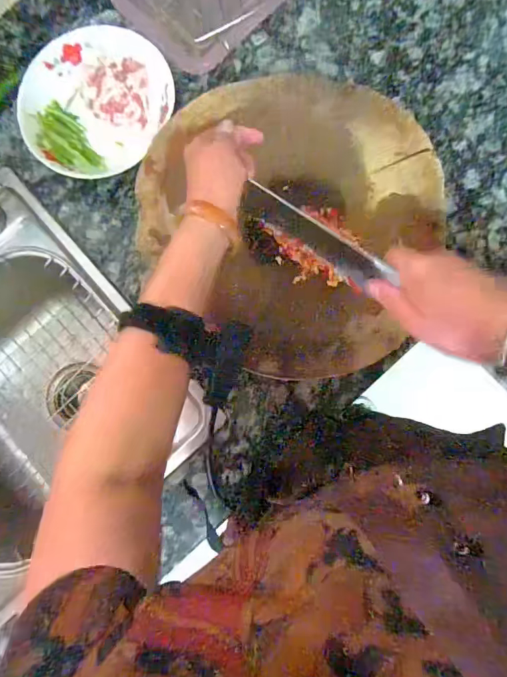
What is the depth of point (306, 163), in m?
0.435
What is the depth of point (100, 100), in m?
0.509
